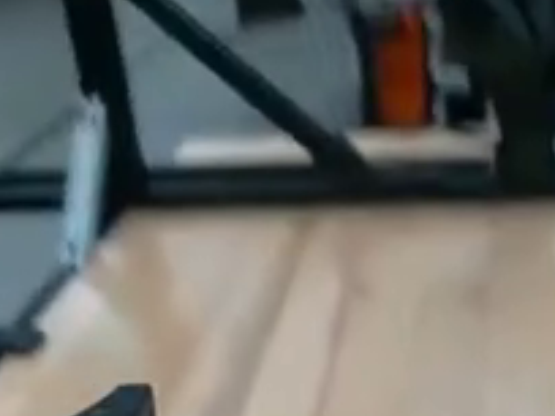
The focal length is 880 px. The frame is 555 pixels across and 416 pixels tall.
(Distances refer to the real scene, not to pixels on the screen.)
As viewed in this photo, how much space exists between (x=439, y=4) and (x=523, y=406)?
23.5cm

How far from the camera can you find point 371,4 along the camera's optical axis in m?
0.516

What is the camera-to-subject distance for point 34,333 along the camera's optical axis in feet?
2.015

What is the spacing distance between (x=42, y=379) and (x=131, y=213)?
265 mm

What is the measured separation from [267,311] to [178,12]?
0.890 ft

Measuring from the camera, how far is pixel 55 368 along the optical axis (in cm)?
58.4

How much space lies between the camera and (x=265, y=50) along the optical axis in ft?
13.665

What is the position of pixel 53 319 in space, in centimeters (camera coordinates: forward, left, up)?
(64.4, 16.6, -8.3)

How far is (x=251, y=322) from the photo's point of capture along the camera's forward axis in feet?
1.999

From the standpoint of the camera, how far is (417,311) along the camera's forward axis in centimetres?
60.1

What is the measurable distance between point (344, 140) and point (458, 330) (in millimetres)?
245

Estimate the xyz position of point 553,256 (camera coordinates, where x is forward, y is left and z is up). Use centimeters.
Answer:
(64.8, -20.4, -3.7)

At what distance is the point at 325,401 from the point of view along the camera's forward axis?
1.695ft

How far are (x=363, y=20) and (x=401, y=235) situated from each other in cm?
23.5

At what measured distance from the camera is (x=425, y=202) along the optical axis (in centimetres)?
75.9

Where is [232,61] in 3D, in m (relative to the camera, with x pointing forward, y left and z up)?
(0.743, 0.037, 0.121)

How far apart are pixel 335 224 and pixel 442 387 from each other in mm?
252

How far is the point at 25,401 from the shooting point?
0.550 metres
